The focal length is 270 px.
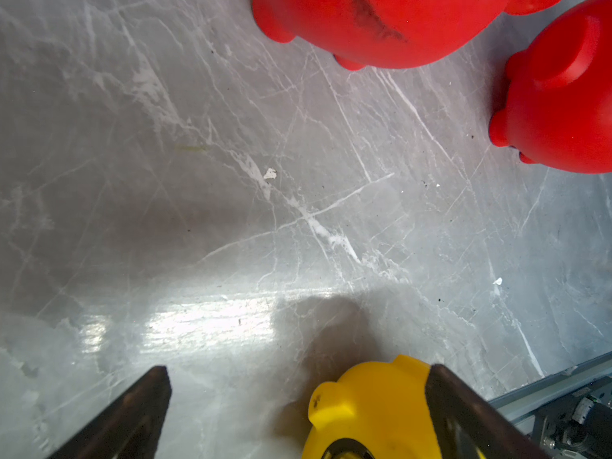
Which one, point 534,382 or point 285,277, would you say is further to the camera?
point 534,382

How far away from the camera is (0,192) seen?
106mm

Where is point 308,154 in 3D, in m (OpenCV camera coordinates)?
(0.001, -0.043, 0.162)

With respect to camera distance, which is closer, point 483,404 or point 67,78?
point 483,404

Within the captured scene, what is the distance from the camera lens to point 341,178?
17.4 centimetres

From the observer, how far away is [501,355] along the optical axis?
0.944ft

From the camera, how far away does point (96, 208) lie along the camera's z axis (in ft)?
0.40

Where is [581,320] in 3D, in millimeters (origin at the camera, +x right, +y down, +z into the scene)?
(357, 111, 358)

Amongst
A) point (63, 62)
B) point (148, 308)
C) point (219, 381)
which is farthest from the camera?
point (219, 381)

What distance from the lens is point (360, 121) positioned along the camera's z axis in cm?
17.4

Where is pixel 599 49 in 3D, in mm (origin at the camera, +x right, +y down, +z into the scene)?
(167, -96, 156)

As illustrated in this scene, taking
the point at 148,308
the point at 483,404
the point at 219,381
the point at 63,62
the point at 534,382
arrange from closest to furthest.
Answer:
the point at 483,404 → the point at 63,62 → the point at 148,308 → the point at 219,381 → the point at 534,382

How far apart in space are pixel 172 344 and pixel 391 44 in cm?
17.1

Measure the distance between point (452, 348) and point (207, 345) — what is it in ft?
0.71

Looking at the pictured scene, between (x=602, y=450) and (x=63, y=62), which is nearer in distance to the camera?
(x=63, y=62)

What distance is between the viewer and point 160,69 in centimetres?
12.4

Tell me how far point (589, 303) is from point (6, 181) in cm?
56.6

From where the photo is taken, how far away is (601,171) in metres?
0.20

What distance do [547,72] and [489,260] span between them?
147 mm

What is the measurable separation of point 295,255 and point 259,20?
12.0 cm

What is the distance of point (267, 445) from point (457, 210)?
21.8 centimetres

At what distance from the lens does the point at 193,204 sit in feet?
0.45

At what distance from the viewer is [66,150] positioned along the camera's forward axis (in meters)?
0.11
